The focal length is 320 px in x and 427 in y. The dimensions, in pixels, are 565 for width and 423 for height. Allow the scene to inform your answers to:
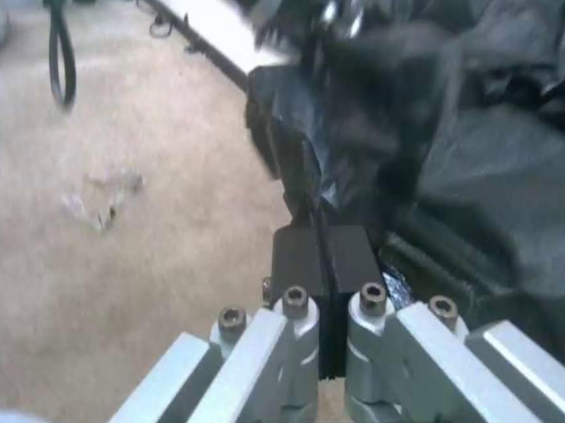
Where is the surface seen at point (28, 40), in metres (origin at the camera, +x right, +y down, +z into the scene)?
(-0.932, -0.474, 1.178)

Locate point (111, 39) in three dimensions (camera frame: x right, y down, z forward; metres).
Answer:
(-0.672, -0.510, 1.258)

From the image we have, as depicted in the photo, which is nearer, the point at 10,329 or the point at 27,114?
the point at 10,329

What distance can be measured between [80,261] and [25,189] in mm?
239

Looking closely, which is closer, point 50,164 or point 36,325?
point 36,325

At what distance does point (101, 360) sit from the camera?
0.502 metres

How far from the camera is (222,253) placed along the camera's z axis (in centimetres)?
66.7

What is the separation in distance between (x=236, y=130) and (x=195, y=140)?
123mm

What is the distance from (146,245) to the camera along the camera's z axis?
0.651 m

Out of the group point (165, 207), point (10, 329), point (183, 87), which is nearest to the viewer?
point (10, 329)

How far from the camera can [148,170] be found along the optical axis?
0.794 metres

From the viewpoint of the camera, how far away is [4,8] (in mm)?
1242

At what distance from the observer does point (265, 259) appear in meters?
0.667

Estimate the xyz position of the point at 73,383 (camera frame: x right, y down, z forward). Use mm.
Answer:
(-314, 194, 478)

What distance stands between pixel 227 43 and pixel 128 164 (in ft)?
1.796

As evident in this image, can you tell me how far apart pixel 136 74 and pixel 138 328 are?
79.2cm

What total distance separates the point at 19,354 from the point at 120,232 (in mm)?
226

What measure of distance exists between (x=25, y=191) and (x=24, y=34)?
0.783 meters

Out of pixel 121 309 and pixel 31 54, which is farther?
pixel 31 54

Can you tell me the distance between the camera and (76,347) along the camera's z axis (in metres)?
0.510

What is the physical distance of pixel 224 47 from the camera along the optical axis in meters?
1.181

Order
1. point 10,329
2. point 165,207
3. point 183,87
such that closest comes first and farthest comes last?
point 10,329, point 165,207, point 183,87

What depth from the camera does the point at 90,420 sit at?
451mm
